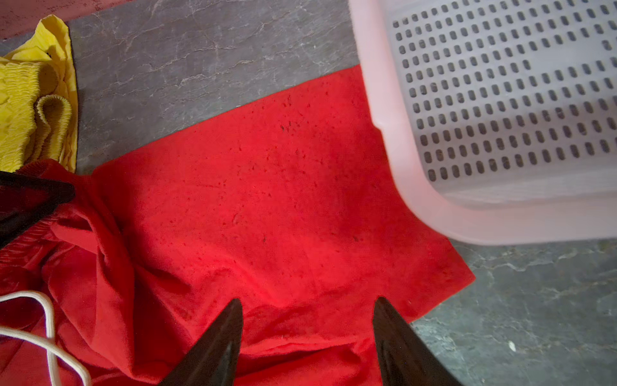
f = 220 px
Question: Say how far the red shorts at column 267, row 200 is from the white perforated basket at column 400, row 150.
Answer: roughly 0.14 m

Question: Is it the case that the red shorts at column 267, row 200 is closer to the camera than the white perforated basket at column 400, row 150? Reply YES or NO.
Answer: NO

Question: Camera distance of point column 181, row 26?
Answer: roughly 0.32 m

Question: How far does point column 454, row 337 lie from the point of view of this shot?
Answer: roughly 0.17 m

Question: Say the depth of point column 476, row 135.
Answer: roughly 0.20 m

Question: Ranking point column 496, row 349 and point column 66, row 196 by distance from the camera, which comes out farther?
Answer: point column 66, row 196

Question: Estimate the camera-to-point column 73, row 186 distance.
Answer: roughly 0.22 m

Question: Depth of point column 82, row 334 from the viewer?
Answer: roughly 0.21 m

